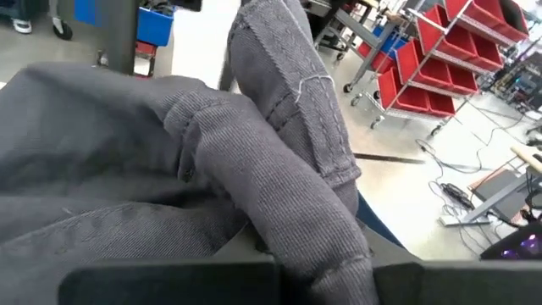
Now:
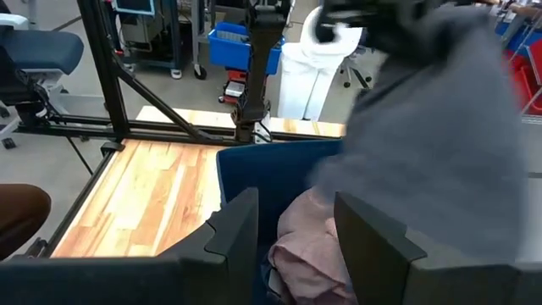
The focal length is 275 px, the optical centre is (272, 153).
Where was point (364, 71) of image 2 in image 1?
hidden
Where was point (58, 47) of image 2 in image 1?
out of view
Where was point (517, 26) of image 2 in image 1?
[389, 31]
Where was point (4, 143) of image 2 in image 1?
out of view
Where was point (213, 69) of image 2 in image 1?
[84, 28]
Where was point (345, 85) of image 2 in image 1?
hidden
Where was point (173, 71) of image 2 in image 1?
[16, 22]
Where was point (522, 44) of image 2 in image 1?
[392, 48]
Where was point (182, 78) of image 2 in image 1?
[34, 33]
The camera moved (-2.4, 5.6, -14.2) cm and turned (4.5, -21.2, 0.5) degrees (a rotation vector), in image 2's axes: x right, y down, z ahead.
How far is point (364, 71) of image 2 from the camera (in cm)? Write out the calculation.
Same point in image 1: hidden, so can't triangulate
Estimated depth ≈ 331.8 cm
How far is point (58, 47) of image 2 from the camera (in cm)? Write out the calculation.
Same point in image 1: out of view, so can't triangulate
Estimated depth ≈ 160.9 cm
